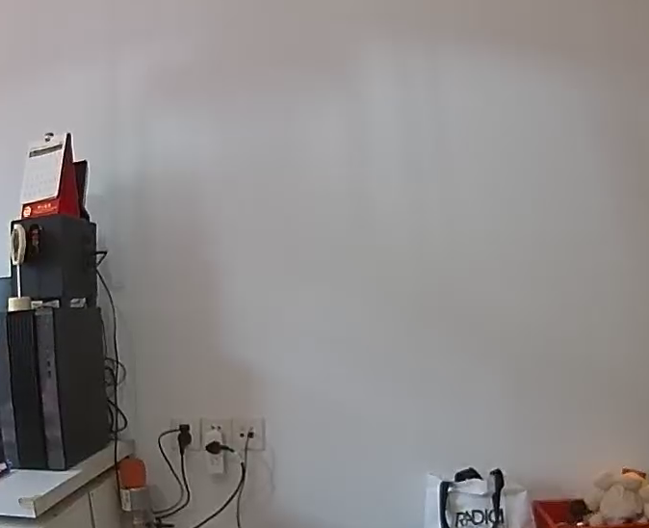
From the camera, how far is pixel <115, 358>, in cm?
149.0
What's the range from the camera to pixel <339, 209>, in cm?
150.3
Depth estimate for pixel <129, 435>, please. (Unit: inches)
58.1
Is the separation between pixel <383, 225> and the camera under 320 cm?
yes
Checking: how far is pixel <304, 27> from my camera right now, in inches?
60.5
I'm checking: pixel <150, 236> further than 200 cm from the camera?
no
